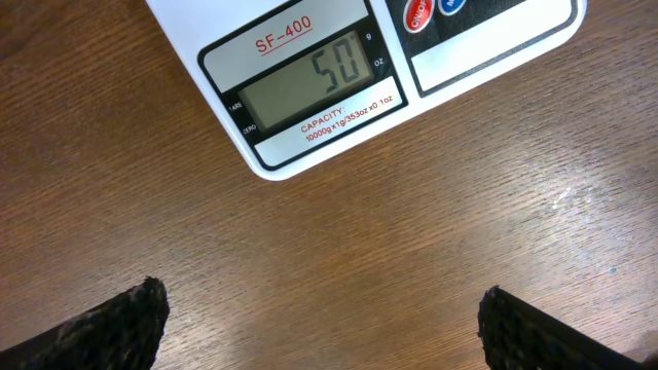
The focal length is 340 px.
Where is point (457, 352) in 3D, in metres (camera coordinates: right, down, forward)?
(0.077, 0.101, 0.202)

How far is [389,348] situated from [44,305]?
0.200m

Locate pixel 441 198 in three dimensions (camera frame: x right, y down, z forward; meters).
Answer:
(0.057, 0.007, 0.171)

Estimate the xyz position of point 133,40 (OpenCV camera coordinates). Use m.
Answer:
(-0.087, -0.064, 0.145)

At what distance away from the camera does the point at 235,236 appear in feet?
0.576

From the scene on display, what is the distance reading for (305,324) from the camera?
0.194m

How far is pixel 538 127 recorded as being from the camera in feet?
0.528

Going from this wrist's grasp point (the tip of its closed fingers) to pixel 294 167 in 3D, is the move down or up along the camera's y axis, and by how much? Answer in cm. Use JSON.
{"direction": "up", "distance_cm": 4.2}

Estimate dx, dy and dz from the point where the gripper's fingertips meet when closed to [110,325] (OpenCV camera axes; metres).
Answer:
(-0.047, -0.004, -0.024)

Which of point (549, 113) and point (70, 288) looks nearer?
point (549, 113)

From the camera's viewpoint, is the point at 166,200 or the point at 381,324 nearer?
the point at 166,200

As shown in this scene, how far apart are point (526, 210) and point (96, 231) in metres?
0.226

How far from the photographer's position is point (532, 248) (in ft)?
0.596

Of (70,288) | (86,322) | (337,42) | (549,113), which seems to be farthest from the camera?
(70,288)

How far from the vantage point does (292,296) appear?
0.188 m

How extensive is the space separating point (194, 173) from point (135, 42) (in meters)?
0.063

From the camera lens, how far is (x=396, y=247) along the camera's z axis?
0.180 m

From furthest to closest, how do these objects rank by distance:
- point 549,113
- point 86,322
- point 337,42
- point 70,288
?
1. point 70,288
2. point 549,113
3. point 337,42
4. point 86,322

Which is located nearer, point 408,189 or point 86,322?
point 86,322

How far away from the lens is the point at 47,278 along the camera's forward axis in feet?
0.594

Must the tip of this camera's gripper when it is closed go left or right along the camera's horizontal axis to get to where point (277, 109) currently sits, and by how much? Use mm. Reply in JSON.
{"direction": "left", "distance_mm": 21}

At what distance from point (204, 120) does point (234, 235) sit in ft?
0.199

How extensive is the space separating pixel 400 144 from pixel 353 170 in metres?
0.026

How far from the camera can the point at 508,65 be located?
13.8 cm

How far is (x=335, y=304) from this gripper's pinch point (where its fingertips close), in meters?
0.101

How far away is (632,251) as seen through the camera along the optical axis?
0.602ft

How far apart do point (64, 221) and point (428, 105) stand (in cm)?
18.9
